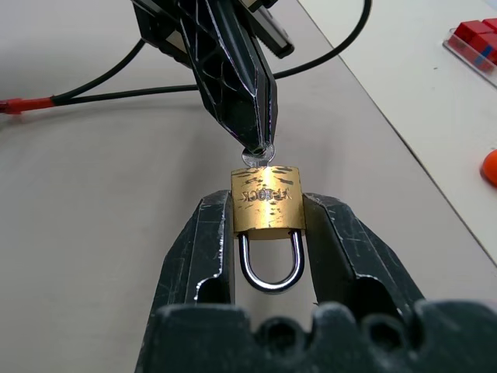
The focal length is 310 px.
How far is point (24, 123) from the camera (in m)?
0.23
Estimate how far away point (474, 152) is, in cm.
26.2
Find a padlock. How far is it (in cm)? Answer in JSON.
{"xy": [268, 203], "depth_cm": 10.0}
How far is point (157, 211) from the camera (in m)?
0.20
